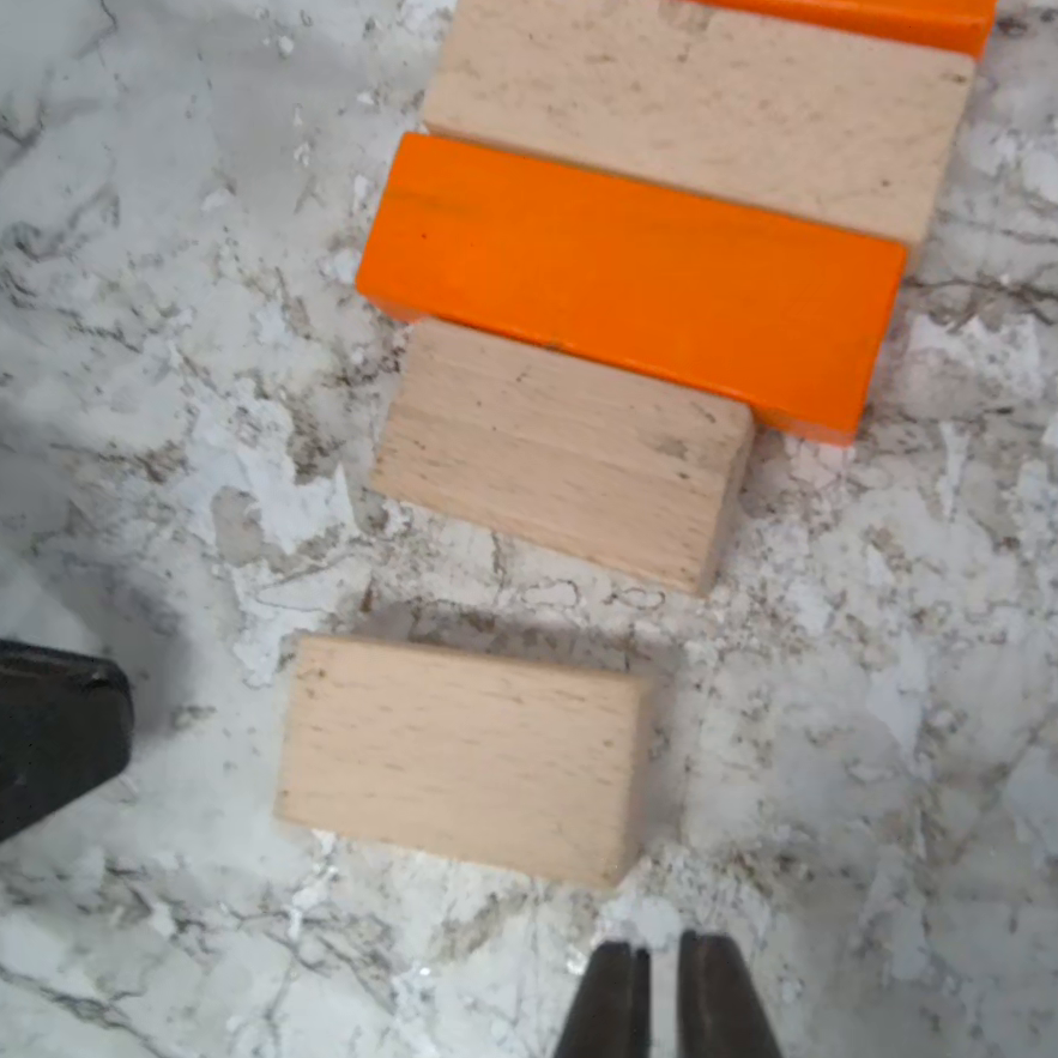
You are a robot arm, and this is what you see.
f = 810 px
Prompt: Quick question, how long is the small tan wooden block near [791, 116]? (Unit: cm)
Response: 8.7

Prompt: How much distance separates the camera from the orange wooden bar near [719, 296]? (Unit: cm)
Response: 12.6

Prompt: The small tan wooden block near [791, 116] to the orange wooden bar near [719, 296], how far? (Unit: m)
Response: 0.029

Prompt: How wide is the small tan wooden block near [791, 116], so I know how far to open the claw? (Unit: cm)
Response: 2.9

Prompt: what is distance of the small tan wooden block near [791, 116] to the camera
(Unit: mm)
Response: 127

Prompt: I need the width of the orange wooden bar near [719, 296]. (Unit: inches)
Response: 1.1

